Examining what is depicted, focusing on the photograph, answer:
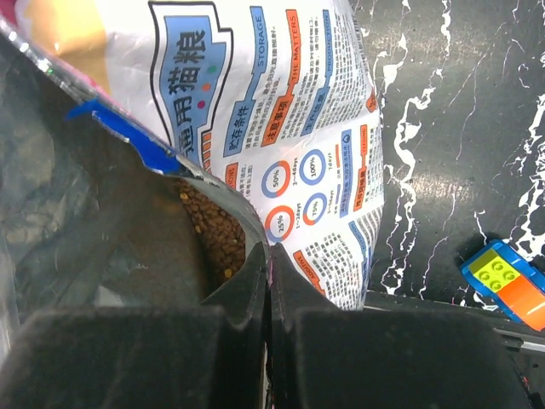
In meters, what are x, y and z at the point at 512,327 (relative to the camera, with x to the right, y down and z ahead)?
(0.289, 0.144, 0.398)

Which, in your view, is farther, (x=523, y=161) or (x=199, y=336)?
(x=523, y=161)

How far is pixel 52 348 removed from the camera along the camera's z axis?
31mm

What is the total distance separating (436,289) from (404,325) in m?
0.421

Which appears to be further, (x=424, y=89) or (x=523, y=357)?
(x=523, y=357)

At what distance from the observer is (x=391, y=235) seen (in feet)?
1.278

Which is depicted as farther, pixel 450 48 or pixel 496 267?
pixel 496 267

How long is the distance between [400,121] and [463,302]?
0.765 ft

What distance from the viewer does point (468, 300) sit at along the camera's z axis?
1.303 feet

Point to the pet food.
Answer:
(214, 231)

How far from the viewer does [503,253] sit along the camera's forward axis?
13.54 inches

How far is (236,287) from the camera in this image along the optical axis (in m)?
0.094

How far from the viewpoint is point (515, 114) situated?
0.321 m

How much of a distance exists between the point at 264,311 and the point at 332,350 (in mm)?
53

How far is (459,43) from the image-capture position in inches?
12.24

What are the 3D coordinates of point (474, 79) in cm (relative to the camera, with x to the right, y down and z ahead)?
(19.4, -12.3, 31.8)

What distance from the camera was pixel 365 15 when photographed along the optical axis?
0.319 m

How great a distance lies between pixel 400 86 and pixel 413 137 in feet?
0.176
